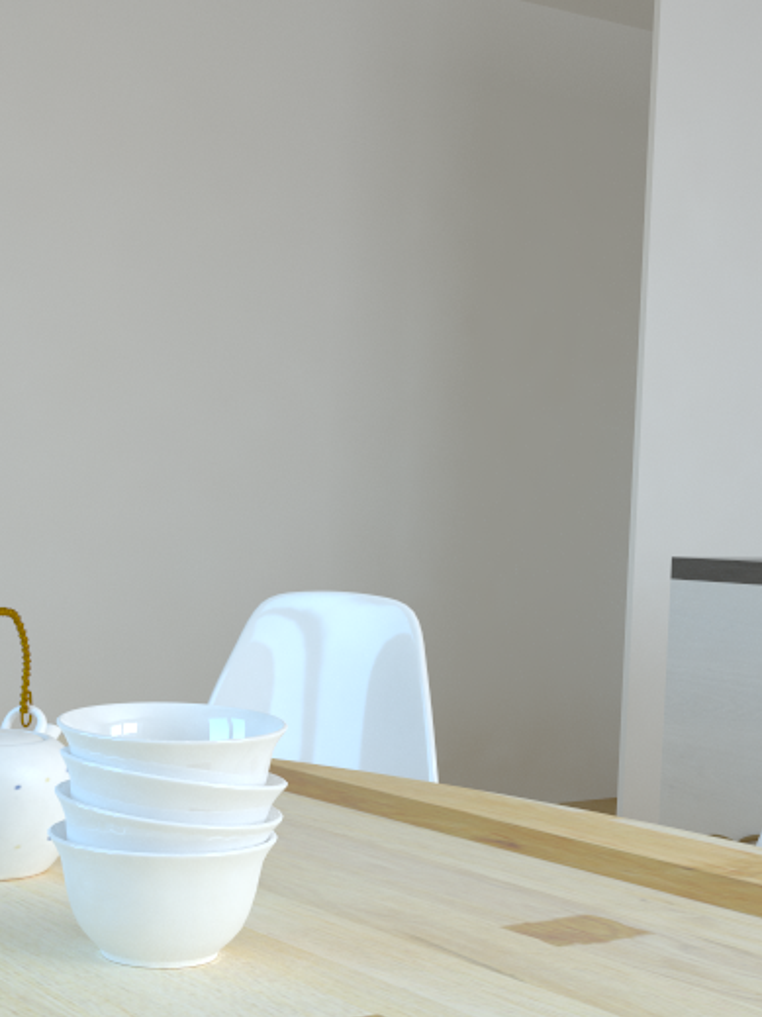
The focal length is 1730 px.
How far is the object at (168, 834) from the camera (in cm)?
114.9
